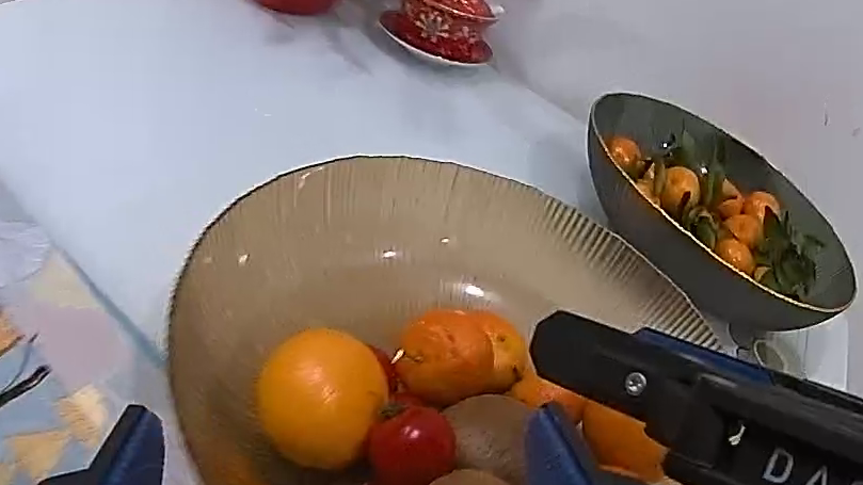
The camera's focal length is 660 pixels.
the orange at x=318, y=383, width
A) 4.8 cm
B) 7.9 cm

A)

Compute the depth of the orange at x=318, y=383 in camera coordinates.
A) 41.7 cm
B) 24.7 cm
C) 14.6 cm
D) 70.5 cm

B)

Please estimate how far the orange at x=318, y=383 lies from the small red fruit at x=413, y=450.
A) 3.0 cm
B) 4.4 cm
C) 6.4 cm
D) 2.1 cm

B)

